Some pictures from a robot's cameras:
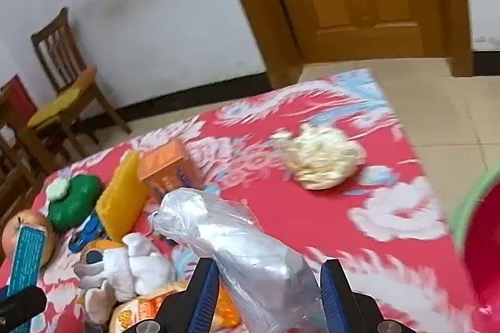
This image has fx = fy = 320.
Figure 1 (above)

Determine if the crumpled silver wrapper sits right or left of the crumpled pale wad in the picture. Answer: left
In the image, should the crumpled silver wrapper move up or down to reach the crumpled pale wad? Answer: up
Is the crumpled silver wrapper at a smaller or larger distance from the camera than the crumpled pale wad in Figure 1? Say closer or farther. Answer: closer
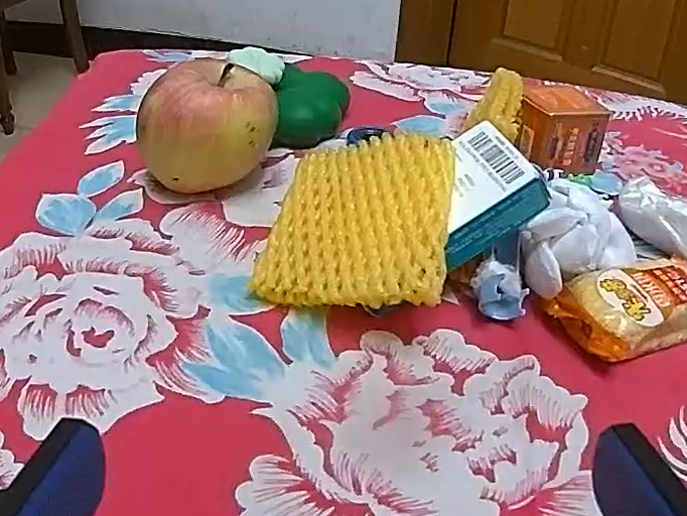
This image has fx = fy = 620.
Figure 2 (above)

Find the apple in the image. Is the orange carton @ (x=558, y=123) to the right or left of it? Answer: right
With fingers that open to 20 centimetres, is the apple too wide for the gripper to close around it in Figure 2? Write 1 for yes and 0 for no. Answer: 0
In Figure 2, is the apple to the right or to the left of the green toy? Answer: left
